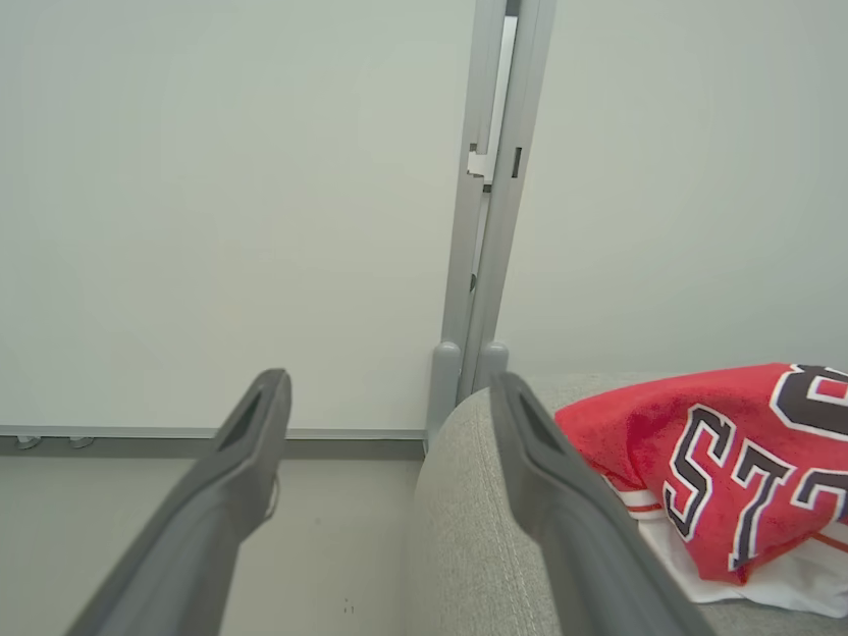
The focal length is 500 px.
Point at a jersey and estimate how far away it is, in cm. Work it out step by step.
Pixel: (780, 458)
Edge pixels: (762, 604), (837, 370)
Size in pixels = sqrt((837 - 762)**2 + (604 - 370)**2) = 246 px
Real size ~ 11.6 cm
Distance from the camera = focal length * real size / size in pixels = 500 * 11.6 / 246 = 23.6 cm
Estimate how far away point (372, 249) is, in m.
0.641
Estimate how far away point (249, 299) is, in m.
0.670
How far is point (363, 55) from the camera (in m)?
0.537
